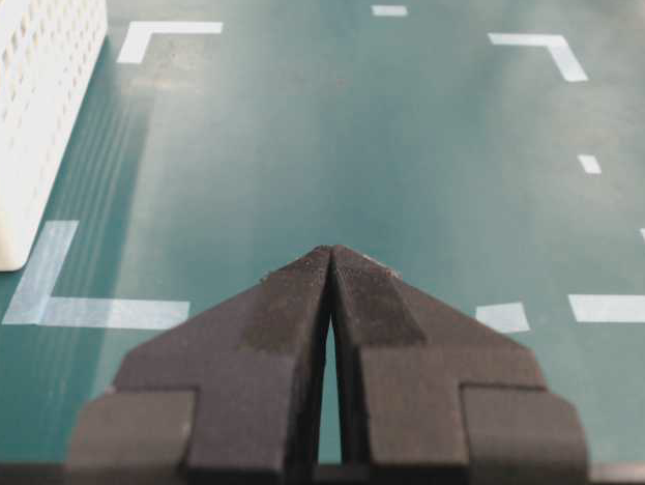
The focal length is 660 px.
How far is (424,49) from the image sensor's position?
533 mm

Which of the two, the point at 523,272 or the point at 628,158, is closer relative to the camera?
the point at 523,272

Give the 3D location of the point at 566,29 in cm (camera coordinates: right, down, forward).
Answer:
(21.2, -18.5, 57.3)

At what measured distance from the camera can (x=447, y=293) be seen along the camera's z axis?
346 mm

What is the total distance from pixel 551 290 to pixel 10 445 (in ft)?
0.887

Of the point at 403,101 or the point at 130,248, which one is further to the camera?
the point at 403,101

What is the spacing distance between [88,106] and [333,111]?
0.555 feet

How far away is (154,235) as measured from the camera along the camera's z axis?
14.30 inches

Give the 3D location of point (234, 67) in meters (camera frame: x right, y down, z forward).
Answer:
(-0.067, -0.132, 0.496)

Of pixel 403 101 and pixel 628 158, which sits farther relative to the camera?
pixel 403 101

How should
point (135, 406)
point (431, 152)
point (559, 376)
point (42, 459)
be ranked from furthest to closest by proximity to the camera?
point (431, 152), point (559, 376), point (42, 459), point (135, 406)

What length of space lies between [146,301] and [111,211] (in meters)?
0.073

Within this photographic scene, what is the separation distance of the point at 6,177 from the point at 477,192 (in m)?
0.264

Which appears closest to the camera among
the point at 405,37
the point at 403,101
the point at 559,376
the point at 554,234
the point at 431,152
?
the point at 559,376

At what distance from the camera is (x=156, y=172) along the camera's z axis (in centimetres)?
40.3

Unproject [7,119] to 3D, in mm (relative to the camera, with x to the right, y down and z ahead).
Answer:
(-149, -58, 308)

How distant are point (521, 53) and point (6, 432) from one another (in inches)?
18.07

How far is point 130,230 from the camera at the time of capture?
0.366 metres

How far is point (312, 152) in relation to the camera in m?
0.426

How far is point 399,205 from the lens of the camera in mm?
394

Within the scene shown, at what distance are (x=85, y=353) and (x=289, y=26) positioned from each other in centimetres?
34.7

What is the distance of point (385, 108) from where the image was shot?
46.8cm

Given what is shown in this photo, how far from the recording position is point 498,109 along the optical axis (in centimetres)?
47.5
